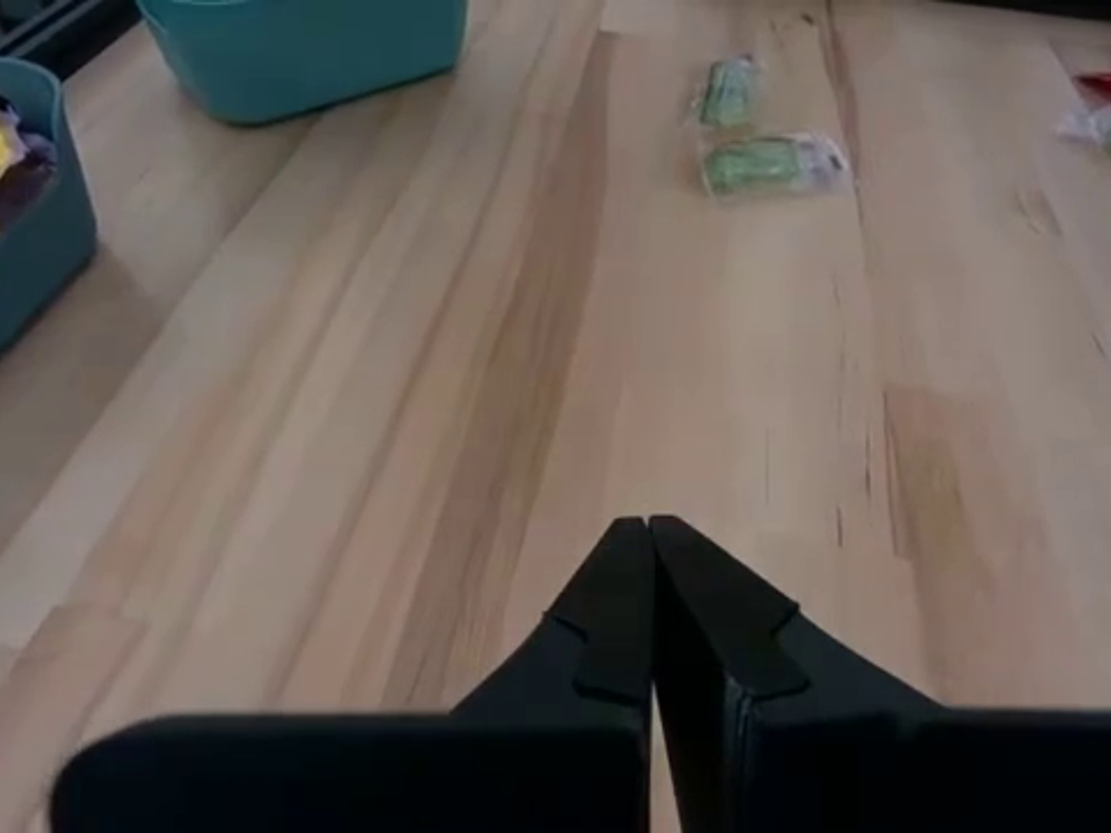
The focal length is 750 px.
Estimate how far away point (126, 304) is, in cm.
26.8
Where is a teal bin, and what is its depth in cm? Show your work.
Location: (271, 59)
Edges: (167, 62), (454, 62)
Apparent size = 454 - 167 = 287 px
True size ≈ 13.2 cm
Depth = focal length × true size / apparent size = 750 × 13.2 / 287 = 34.5 cm
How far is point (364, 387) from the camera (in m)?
0.250
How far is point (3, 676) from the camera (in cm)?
18.3
